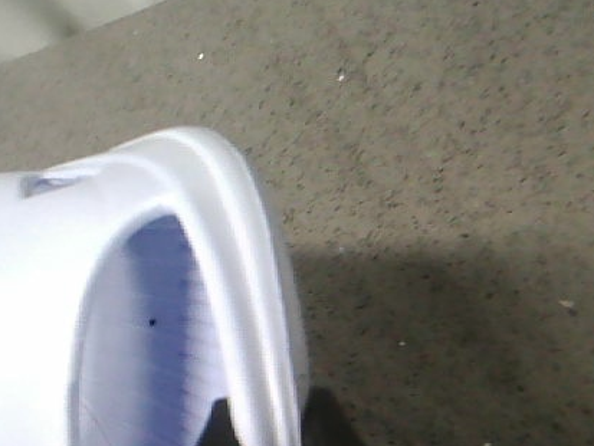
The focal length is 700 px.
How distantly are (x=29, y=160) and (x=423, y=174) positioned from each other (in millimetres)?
369

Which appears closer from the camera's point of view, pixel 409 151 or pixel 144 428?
pixel 144 428

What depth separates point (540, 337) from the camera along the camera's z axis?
265 mm

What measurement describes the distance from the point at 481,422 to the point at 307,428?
18.0 cm

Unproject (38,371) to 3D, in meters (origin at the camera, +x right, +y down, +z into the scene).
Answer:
(-0.044, 0.025, 0.117)

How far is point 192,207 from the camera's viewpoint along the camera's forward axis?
11.3 centimetres

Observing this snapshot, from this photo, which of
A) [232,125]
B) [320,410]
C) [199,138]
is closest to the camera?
[320,410]

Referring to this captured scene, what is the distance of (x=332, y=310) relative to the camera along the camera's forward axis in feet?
1.062

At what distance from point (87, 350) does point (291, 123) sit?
0.289 meters

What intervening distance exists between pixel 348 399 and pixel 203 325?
0.167 metres

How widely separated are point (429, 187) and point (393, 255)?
0.123 ft

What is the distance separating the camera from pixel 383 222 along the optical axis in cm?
33.6

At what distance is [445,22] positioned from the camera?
0.388 m

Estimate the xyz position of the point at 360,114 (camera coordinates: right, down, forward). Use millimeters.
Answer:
(34, -59, 385)

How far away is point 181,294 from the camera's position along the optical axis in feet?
0.469

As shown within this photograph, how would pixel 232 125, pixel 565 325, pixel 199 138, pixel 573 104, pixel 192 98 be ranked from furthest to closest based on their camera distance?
pixel 192 98 > pixel 232 125 > pixel 573 104 > pixel 565 325 > pixel 199 138

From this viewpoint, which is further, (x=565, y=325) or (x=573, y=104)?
(x=573, y=104)

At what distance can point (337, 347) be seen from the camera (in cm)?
31.1

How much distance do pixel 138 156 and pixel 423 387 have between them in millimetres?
184

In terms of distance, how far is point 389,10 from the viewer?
1.382ft

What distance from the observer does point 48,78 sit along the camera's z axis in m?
0.643

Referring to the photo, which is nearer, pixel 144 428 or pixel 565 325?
pixel 144 428

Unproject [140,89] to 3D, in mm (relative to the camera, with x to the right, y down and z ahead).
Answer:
(-119, -101, 536)
